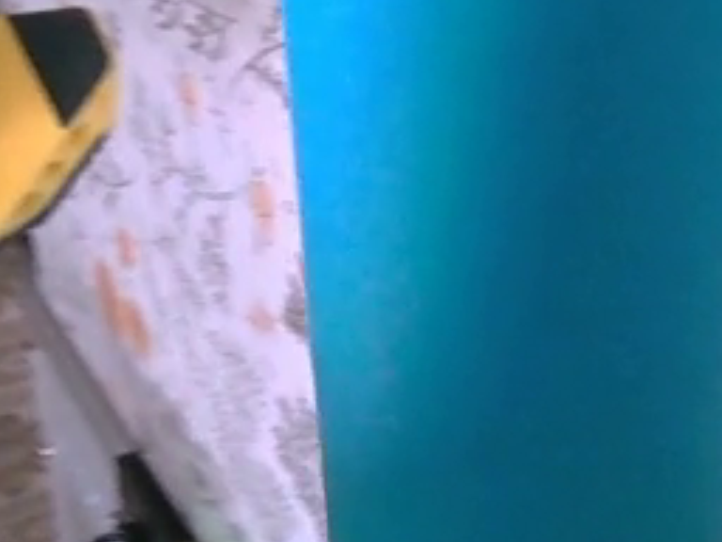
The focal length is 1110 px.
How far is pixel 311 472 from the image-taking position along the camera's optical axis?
35.8 cm

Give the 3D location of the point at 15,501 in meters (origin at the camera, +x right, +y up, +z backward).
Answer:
(-0.236, -0.157, -0.820)

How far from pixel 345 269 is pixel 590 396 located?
0.015 metres

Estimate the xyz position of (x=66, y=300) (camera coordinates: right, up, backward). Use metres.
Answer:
(-0.158, -0.015, -0.632)

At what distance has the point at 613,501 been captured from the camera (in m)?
0.060

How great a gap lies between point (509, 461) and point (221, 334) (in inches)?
13.73

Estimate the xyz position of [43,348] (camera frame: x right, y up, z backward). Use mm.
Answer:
(-187, -45, -698)

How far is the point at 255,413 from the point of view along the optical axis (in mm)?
393

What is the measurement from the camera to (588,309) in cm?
5.6

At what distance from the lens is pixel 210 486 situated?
18.47 inches

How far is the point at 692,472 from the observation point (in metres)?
0.062

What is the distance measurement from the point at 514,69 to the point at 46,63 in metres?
0.229

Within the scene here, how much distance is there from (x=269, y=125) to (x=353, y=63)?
265mm

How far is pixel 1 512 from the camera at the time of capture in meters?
0.820

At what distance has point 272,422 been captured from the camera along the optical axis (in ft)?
1.247

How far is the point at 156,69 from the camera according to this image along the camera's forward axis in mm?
394
